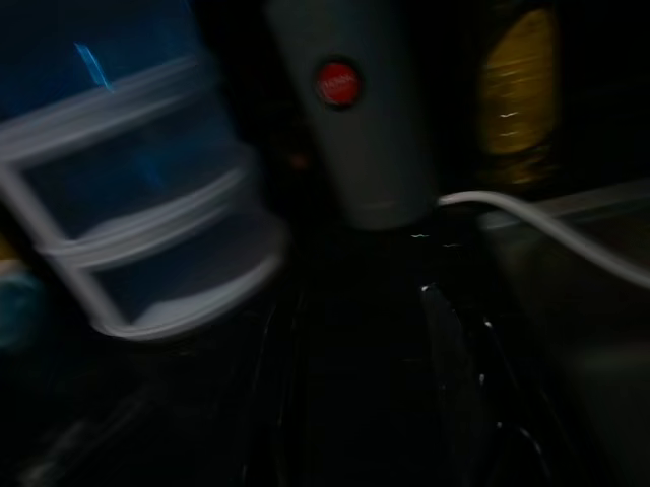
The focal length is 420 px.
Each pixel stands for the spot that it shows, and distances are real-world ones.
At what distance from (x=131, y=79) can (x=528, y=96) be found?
1.192 feet

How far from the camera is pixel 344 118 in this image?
1.220ft

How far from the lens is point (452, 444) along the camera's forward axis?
0.240ft

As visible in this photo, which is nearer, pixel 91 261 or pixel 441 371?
pixel 441 371

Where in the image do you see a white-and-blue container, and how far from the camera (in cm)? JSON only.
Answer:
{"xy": [131, 224], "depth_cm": 34.8}

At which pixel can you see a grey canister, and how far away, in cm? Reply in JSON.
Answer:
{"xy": [362, 121], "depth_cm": 37.1}

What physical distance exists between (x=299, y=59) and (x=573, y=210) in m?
0.301

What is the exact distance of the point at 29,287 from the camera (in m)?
0.431

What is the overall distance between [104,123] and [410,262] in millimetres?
279

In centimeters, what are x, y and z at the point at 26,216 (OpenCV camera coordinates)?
(-24.3, -2.1, 33.0)

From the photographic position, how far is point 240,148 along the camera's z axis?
0.422m

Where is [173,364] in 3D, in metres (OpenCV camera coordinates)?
(-0.132, 0.103, 0.349)

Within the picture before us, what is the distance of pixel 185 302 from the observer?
388mm

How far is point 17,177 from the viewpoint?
12.37 inches

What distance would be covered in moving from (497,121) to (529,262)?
0.148 metres

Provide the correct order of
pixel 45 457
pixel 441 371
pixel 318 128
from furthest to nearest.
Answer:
pixel 318 128, pixel 45 457, pixel 441 371

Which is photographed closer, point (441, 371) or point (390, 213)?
point (441, 371)

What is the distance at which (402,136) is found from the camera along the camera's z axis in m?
0.387

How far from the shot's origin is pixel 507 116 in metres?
0.422
